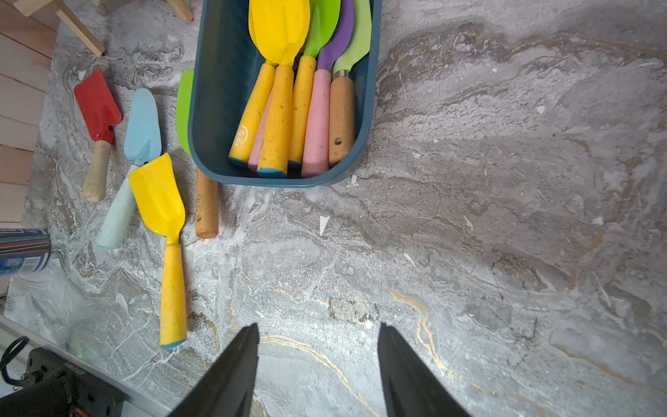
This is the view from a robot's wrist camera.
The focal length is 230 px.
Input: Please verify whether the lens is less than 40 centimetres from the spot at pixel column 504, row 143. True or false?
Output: true
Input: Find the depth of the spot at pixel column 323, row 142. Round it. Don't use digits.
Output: twenty centimetres
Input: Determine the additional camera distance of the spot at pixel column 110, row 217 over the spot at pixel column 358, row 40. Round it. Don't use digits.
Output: seven centimetres
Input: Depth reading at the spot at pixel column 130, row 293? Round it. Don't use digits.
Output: thirty-one centimetres
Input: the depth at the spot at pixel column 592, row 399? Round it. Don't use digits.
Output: sixteen centimetres
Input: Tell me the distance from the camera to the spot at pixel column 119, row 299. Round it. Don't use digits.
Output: thirty-one centimetres
